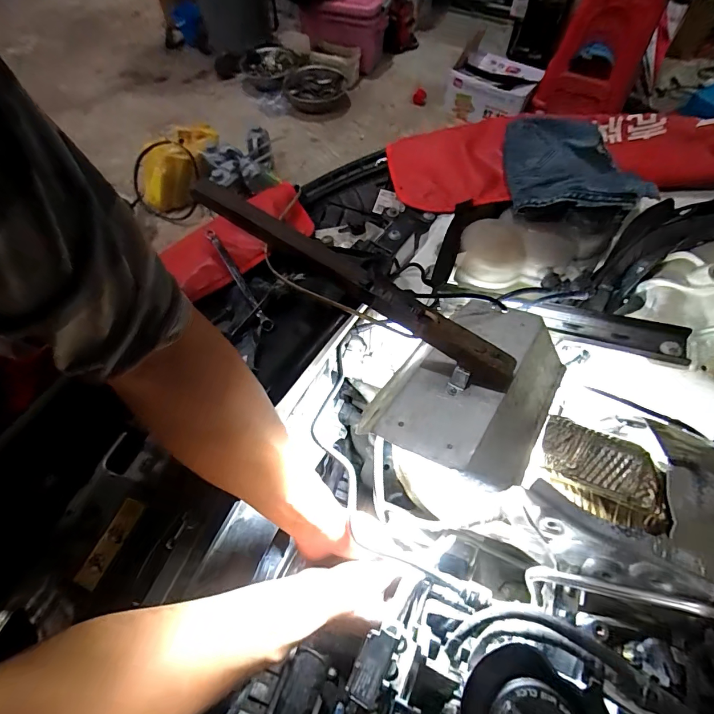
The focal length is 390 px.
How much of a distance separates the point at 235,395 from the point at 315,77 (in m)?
2.50

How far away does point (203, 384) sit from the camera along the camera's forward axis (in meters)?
0.28

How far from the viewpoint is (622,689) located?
0.26 meters

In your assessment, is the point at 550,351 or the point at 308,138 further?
the point at 308,138

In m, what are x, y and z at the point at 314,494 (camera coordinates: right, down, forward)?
(-0.042, 0.136, 0.385)

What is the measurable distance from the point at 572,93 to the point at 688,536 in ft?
7.30

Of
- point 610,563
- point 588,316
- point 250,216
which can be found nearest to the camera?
point 610,563

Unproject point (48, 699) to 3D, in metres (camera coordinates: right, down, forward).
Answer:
(-0.178, 0.198, 0.225)

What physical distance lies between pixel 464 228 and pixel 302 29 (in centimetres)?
242.9

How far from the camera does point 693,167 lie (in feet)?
1.86

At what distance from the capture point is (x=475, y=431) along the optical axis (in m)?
0.34

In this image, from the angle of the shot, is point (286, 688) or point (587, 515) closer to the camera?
point (587, 515)

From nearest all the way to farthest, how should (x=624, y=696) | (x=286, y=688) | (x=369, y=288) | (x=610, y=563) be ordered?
(x=624, y=696), (x=610, y=563), (x=369, y=288), (x=286, y=688)

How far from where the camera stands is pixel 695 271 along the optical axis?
485 millimetres

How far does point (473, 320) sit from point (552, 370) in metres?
0.11

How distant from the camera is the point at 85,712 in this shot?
0.23 meters

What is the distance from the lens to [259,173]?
1.77 m

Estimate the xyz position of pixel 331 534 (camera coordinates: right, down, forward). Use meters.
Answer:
(-0.025, 0.171, 0.376)

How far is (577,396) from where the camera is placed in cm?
57.8

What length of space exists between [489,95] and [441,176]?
6.081 feet

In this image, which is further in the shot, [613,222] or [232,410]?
[613,222]

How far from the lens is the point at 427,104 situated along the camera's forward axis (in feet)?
7.28

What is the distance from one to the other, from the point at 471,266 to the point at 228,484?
16.27 inches
